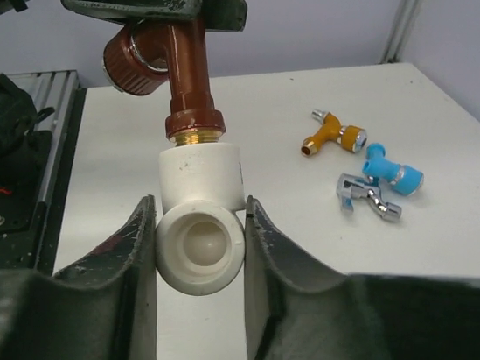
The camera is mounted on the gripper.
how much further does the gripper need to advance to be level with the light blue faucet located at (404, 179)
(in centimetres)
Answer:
Around 19.5 centimetres.
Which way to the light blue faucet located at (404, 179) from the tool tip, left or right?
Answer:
Right.
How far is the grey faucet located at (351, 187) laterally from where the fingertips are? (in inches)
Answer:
7.5 inches right.
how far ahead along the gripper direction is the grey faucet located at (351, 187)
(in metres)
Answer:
Around 0.189 metres.
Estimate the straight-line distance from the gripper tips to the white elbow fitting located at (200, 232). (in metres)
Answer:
Around 0.047 metres.
